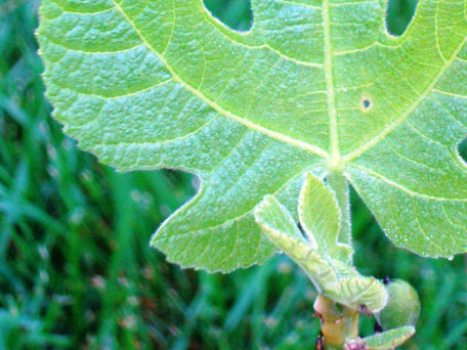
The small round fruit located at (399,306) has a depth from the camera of 28 centimetres.
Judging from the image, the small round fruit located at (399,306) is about 1 centimetre long.
